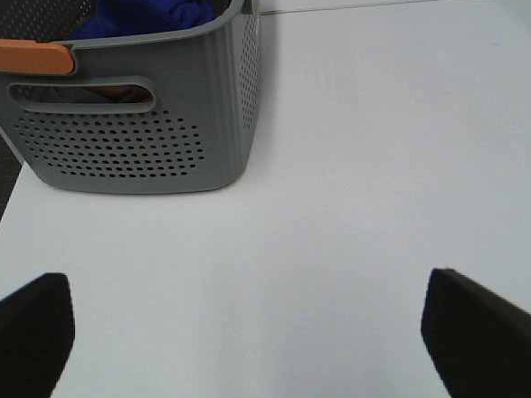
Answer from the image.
fingertips → the royal-blue towel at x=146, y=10: 44.5 cm.
fingertips → the orange handle: 30.0 cm.
fingertips → the grey perforated basket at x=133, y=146: 32.8 cm.
